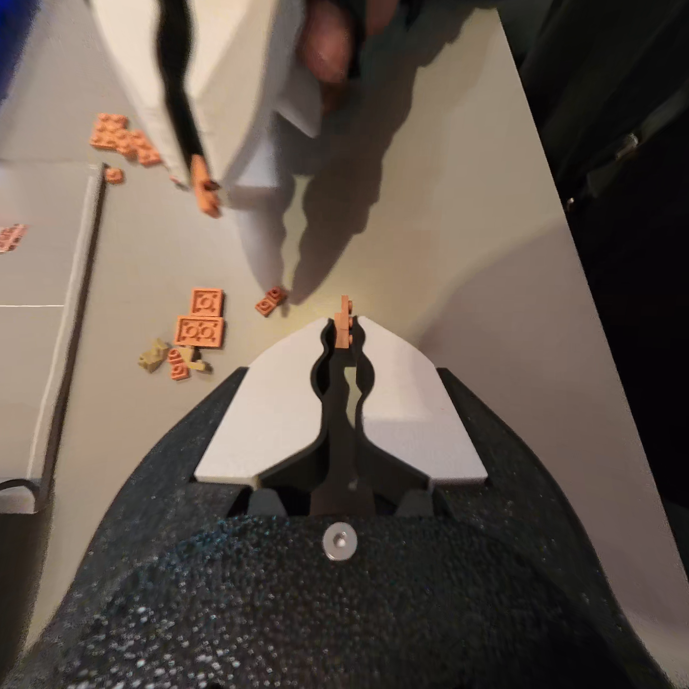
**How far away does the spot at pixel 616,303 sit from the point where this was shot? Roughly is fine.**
16 centimetres

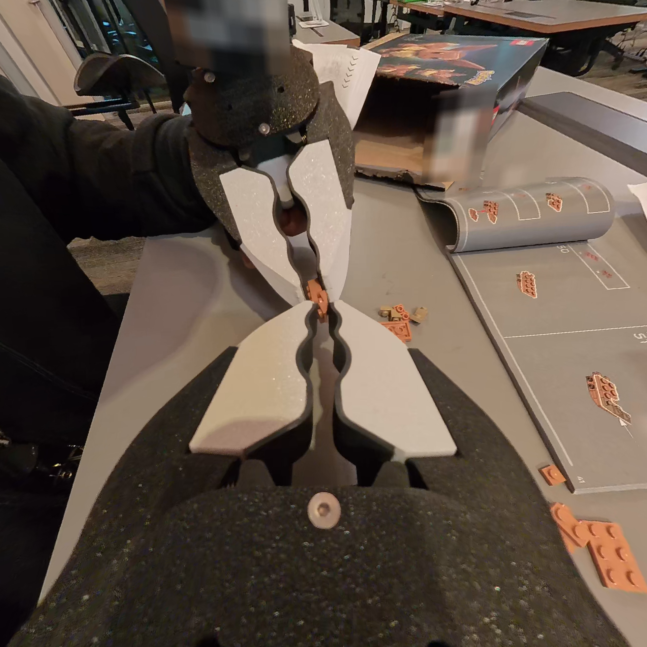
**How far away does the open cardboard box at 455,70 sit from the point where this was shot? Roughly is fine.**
34 centimetres

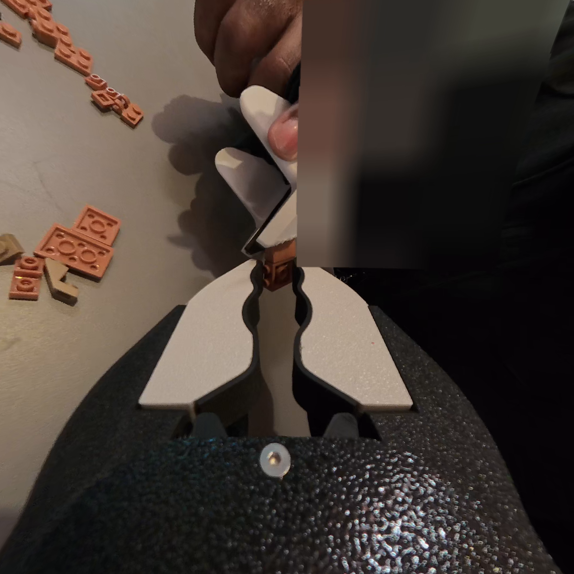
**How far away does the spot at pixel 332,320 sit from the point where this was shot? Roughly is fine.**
9 centimetres

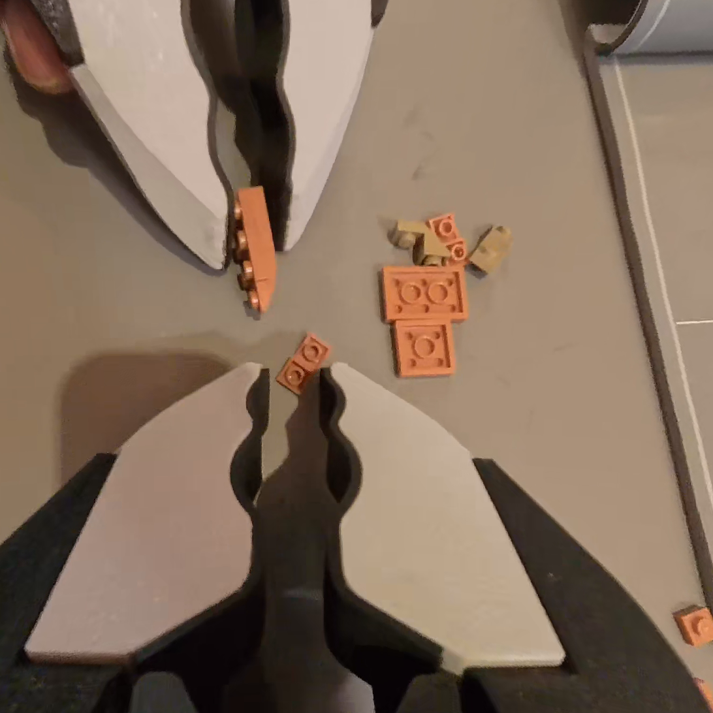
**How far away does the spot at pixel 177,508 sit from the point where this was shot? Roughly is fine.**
8 centimetres

